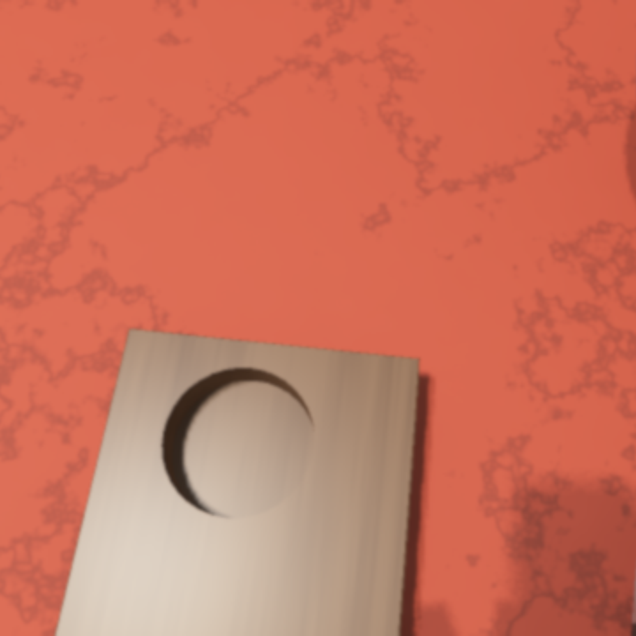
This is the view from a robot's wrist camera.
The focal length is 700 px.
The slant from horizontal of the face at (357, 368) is 0°.
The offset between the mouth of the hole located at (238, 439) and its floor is 0.013 meters.
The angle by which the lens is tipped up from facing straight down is 22°.
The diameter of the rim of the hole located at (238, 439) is 0.039 meters.
